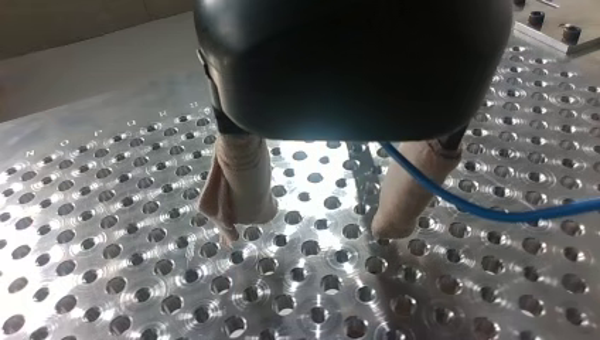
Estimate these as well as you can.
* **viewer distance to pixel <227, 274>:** 179 mm.
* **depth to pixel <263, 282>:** 173 mm.
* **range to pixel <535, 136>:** 222 mm.
